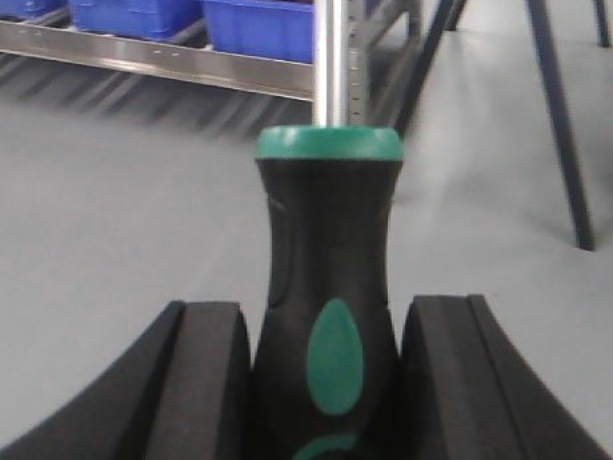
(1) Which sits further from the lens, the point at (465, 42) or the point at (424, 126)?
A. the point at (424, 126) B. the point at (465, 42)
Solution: B.
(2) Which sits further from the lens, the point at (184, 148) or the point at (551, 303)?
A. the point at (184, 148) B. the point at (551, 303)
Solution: A.
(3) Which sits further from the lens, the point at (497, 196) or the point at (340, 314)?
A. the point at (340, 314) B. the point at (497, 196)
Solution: B.
